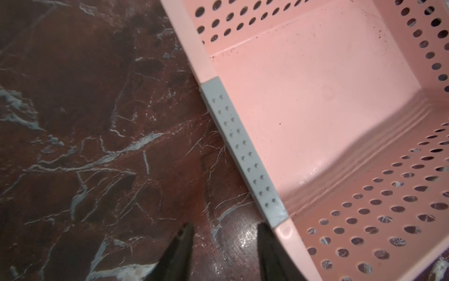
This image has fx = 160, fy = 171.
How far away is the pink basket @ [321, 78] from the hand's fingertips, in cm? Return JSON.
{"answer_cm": 19.1}

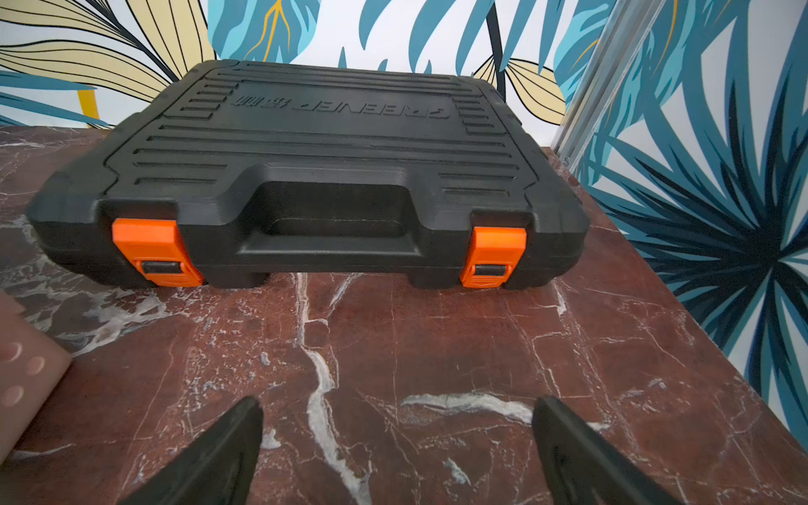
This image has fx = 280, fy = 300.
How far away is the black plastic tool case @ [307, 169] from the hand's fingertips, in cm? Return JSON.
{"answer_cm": 16.4}

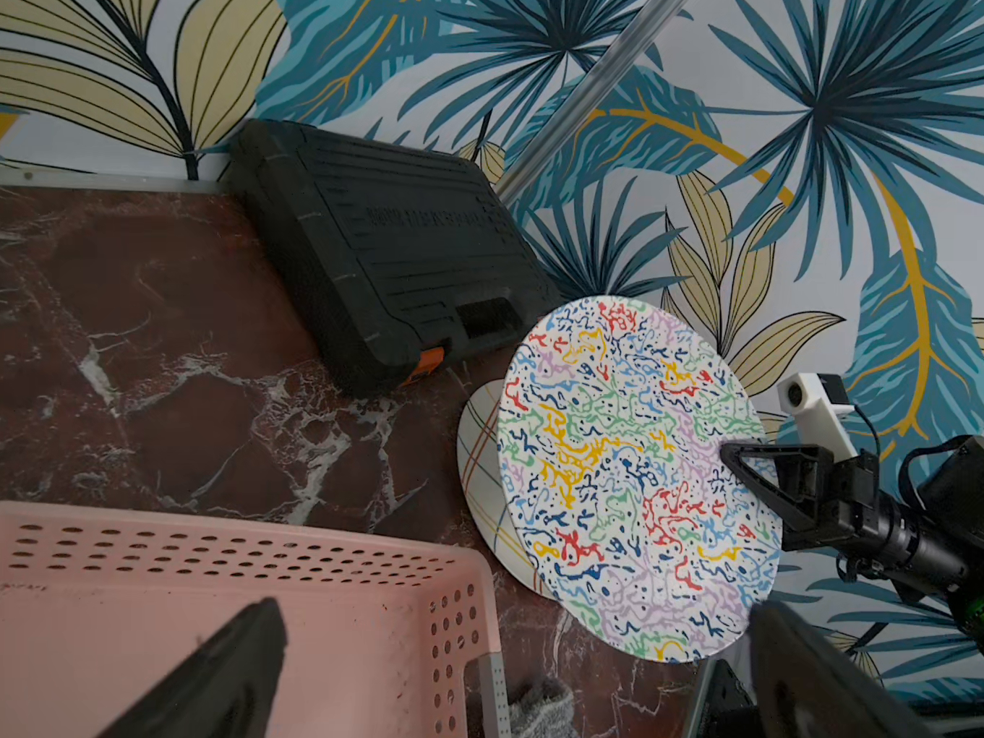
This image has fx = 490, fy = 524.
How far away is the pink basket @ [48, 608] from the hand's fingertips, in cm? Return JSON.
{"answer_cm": 31.6}

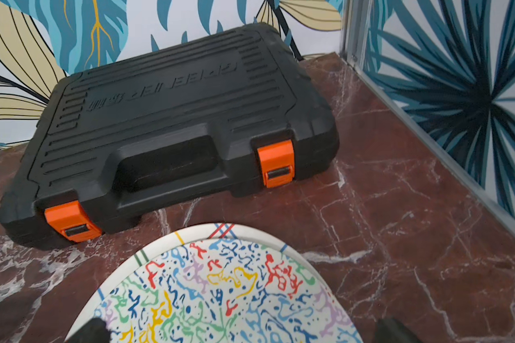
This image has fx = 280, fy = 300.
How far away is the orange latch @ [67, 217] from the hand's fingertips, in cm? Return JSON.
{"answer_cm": 26.2}

